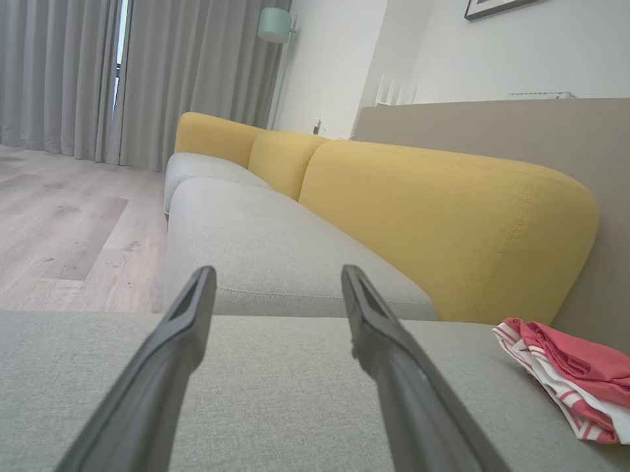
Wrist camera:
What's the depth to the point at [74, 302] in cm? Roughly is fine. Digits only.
86

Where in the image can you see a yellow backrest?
[434, 216]

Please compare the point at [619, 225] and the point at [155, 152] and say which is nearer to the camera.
point at [619, 225]

